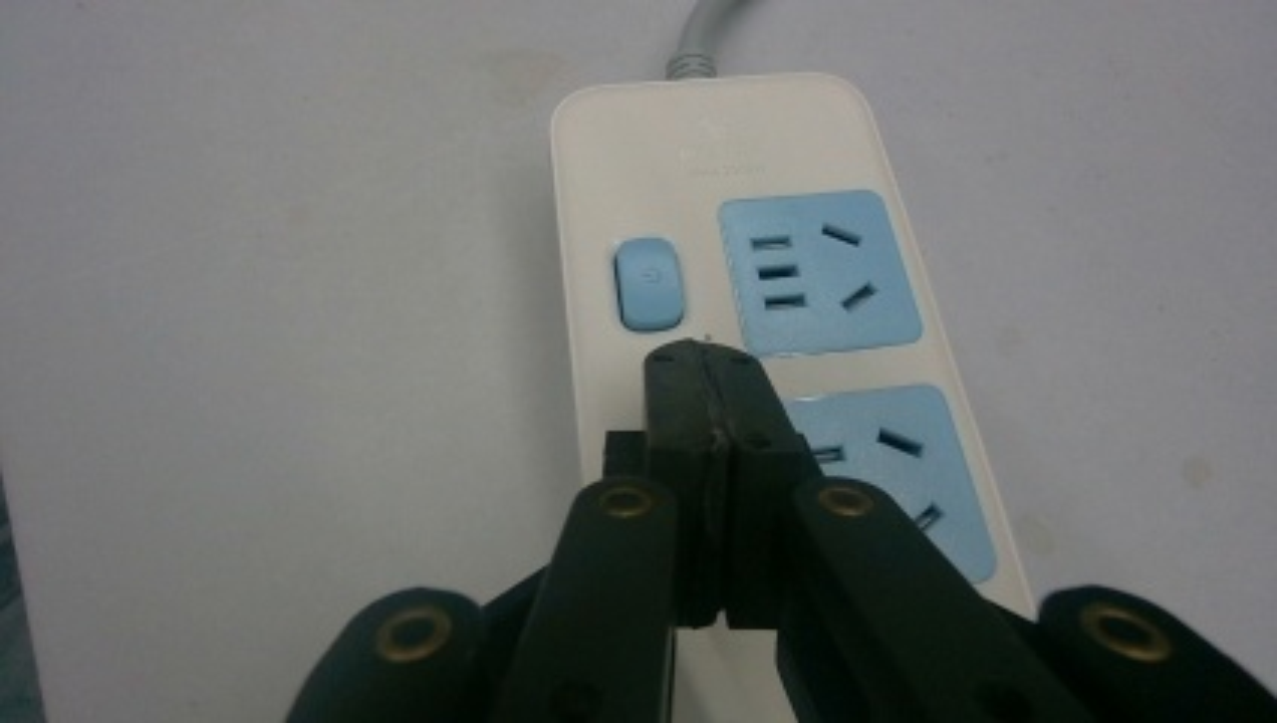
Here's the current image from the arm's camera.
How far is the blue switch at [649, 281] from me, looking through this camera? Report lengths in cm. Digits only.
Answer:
12.0
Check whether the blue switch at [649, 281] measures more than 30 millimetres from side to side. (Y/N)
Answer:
N
